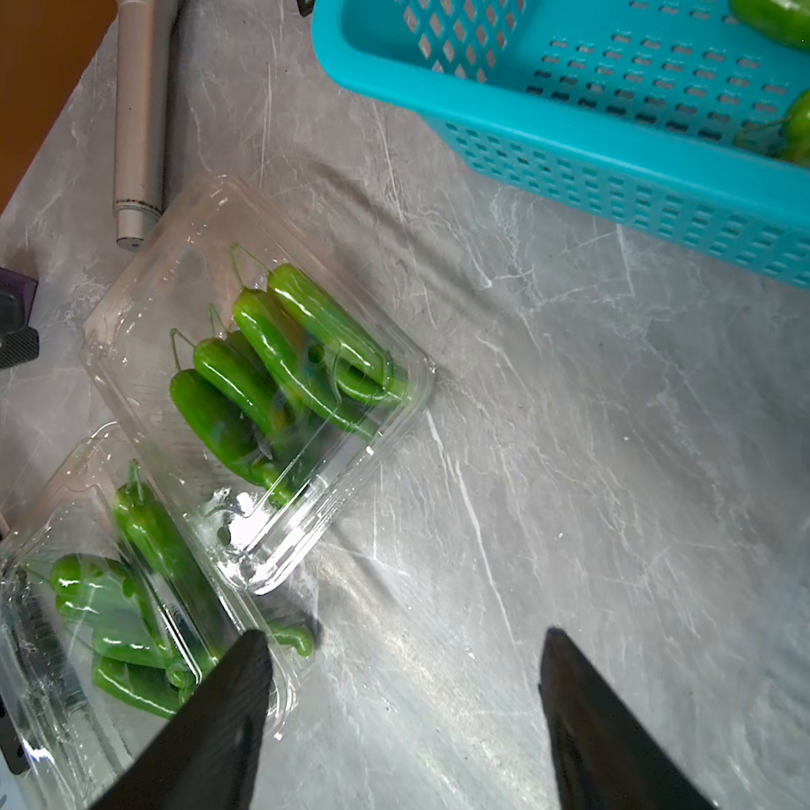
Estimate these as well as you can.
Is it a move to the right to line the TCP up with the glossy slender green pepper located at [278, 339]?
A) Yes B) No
B
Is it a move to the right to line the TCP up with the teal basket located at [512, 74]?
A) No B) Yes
B
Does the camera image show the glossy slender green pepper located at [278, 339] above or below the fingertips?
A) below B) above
B
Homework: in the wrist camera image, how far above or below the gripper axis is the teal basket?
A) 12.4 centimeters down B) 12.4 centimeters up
B
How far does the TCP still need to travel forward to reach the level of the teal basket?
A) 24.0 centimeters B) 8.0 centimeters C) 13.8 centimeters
A
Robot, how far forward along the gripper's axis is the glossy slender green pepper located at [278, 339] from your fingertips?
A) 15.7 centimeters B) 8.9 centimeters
A
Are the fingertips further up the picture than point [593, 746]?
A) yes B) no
A
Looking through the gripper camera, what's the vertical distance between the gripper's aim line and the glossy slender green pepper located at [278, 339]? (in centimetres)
0.9 centimeters up
